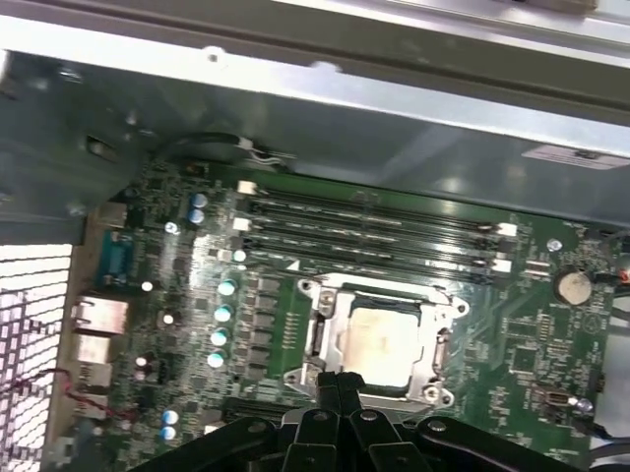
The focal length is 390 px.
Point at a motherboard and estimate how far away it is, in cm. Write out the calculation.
Position in the image: (246, 282)
Edge pixels: (77, 315), (608, 315)
Apparent size = 608 - 77 = 531 px
True size ≈ 30.5 cm
Distance from the camera = focal length · true size / apparent size = 390 · 30.5 / 531 = 22.4 cm
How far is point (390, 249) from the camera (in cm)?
23.0
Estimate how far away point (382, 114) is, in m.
0.08
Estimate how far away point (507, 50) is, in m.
0.08
